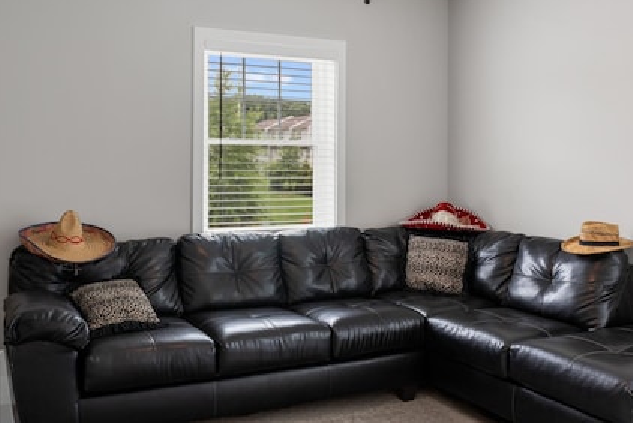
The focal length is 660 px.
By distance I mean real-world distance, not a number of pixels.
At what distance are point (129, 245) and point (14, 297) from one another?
0.83 meters

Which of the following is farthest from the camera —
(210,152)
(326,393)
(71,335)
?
(210,152)

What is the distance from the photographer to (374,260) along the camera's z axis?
4649 mm

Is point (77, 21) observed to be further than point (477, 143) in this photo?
No

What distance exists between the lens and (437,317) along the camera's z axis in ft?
13.0

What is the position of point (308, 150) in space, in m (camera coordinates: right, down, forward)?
(-0.06, -0.46, 4.94)

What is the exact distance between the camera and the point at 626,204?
4.01m

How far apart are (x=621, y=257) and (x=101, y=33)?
3360 millimetres

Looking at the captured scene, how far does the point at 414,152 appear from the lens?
17.3 feet

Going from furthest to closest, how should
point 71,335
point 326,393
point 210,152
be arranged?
point 210,152, point 326,393, point 71,335

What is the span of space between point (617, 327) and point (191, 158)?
2746 millimetres

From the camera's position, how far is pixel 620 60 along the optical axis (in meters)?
4.01

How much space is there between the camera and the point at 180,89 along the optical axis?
4.32 meters

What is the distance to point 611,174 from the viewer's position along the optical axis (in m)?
4.10

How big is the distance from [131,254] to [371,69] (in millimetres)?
2311

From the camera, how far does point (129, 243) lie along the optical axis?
4017mm

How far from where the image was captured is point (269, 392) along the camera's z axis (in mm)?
3527

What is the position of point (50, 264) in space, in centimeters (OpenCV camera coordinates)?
(-150, 30, 367)

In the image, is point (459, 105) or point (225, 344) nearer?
point (225, 344)

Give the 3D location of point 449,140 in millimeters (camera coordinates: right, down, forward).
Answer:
(1079, -585, 5424)

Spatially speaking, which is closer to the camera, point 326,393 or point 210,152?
point 326,393

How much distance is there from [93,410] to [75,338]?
35cm

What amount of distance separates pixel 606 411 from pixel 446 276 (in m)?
1.72
